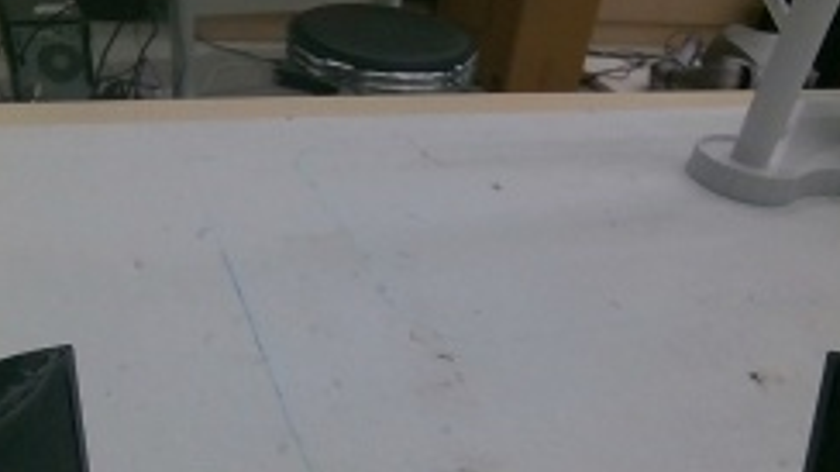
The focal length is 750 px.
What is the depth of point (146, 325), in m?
0.252
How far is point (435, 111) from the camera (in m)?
0.474
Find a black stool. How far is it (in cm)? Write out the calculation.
Location: (370, 49)
Opposite edges: (287, 48), (473, 48)
Size in the image = 473 − 287 = 186 px
Real size ≈ 30.1 cm
Depth = focal length × real size / size in the image = 750 × 30.1 / 186 = 121.4 cm
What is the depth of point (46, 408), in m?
0.082
